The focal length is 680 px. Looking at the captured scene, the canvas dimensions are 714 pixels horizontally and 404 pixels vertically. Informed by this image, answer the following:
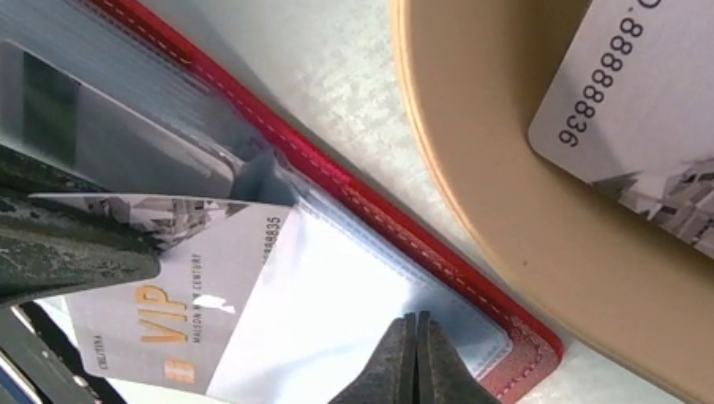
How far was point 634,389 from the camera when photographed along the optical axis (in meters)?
0.131

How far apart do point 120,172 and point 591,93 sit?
10.9 cm

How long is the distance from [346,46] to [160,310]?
86mm

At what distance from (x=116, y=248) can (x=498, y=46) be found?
0.095 metres

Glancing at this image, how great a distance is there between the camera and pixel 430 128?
0.075 meters

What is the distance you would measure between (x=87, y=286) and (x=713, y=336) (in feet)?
0.421

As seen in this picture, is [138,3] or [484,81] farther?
[138,3]

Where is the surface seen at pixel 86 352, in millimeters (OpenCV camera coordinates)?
(-76, 43, 197)

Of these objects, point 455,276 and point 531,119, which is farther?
point 455,276

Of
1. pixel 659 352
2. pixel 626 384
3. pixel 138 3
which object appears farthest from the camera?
pixel 138 3

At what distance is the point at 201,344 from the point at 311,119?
7.5cm

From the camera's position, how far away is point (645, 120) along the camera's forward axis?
0.255 feet

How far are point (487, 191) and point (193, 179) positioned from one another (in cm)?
8.4

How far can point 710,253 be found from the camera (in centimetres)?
8.0

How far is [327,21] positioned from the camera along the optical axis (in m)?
0.130

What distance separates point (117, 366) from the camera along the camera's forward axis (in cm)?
19.8

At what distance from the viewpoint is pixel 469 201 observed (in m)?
0.077

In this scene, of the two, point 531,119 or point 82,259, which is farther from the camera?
point 82,259

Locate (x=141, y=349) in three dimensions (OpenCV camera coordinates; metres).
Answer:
(-0.058, 0.041, 0.190)

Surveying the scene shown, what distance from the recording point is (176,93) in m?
0.148

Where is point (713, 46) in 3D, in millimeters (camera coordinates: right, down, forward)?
(38, -17, 70)

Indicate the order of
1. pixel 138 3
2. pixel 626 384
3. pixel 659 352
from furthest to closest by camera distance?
pixel 138 3 → pixel 626 384 → pixel 659 352

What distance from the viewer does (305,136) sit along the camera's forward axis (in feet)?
0.482
